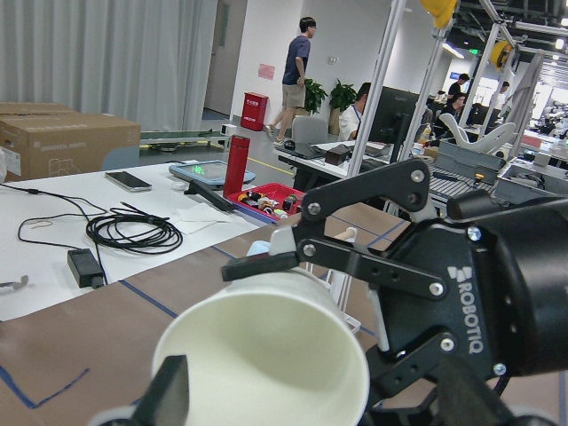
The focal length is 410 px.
distance, fingertips to the cup at (271, 350): 4.5 cm.
